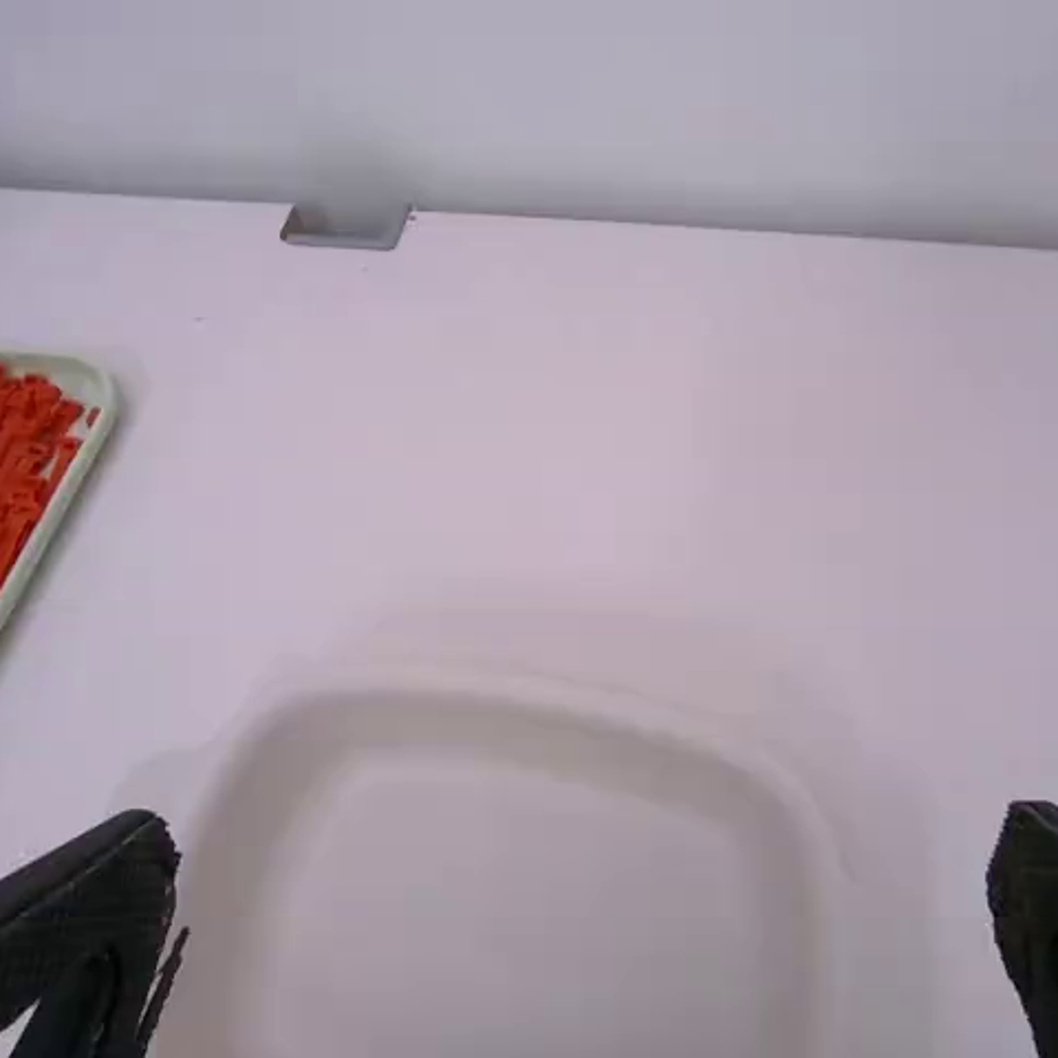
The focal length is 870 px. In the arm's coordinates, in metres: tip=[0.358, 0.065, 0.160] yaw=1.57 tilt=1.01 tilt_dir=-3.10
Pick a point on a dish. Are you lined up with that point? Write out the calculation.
Dish: at (538, 688)
Going straight down, the gripper lands at: (628, 995)
Offset right in the picture ~ -0.026 m
Offset up in the picture ~ 0.084 m
Picture right, in the arm's axes = (cos(yaw), sin(yaw)) = (cos(1.57), sin(1.57)) = (0.001, 1.000)
Picture up, in the arm's axes = (-sin(yaw), cos(yaw)) = (-1.000, 0.001)
Move = offset right * picture right + offset up * picture up = -0.026 * (0.001, 1.000) + 0.084 * (-1.000, 0.001) = (-0.084, -0.026) m
New position = tip + move = (0.358, 0.065) + (-0.084, -0.026) = (0.274, 0.039) m
Distance to move = sqrt((-0.084)**2 + (-0.026)**2) = 0.088 m
Lined up (within 0.02 m)? 0.088 >= 0.02, so no
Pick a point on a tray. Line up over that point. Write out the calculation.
Tray: at (89, 397)
Going straight down, the gripper lands at: (628, 995)
Offset right in the picture ~ -0.237 m
Offset up in the picture ~ 0.239 m
Picture right, in the arm's axes = (cos(yaw), sin(yaw)) = (cos(1.57), sin(1.57)) = (0.001, 1.000)
Picture up, in the arm's axes = (-sin(yaw), cos(yaw)) = (-1.000, 0.001)
Move = offset right * picture right + offset up * picture up = -0.237 * (0.001, 1.000) + 0.239 * (-1.000, 0.001) = (-0.239, -0.237) m
New position = tip + move = (0.358, 0.065) + (-0.239, -0.237) = (0.119, -0.172) m
Distance to move = sqrt((-0.239)**2 + (-0.237)**2) = 0.337 m
Lined up before moving (within 0.02 m)? 0.337 >= 0.02, so no
